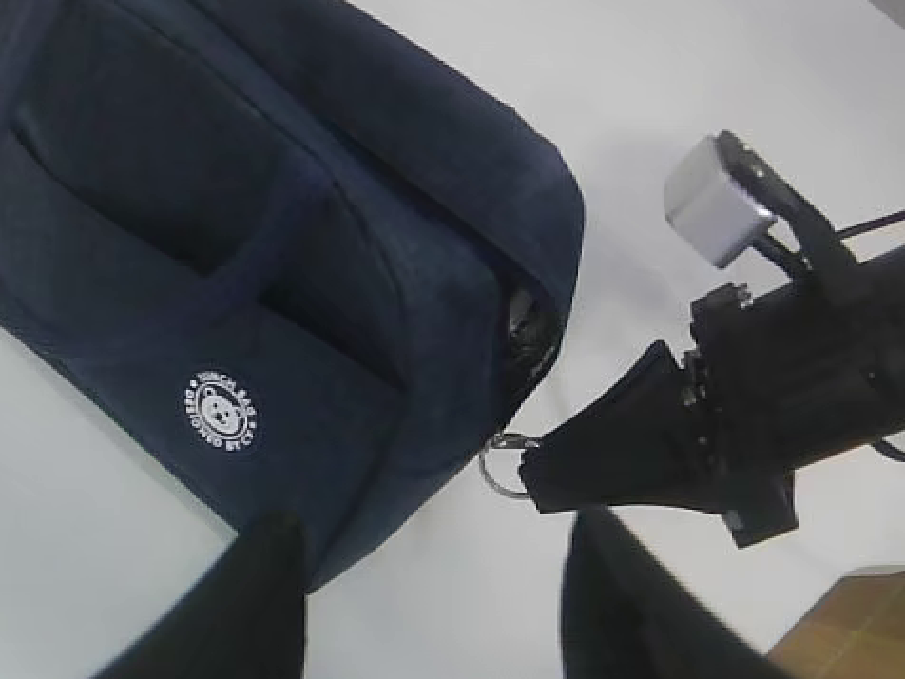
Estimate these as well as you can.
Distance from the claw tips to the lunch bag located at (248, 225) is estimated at 7.9 in.
